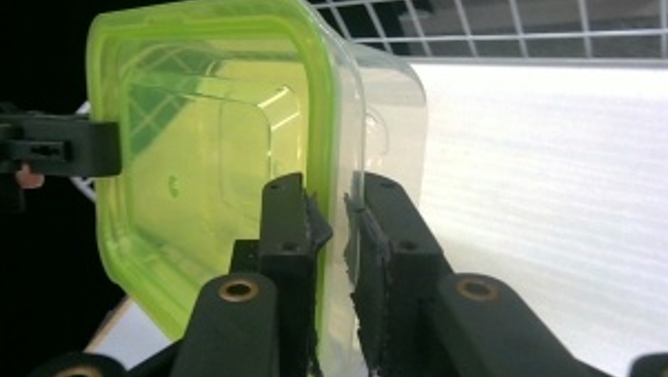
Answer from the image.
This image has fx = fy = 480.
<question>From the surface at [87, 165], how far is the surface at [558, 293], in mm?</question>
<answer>314</answer>
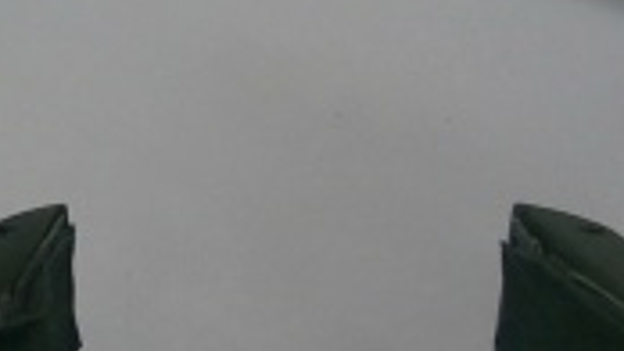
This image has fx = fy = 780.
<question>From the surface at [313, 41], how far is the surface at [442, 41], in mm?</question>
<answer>34</answer>
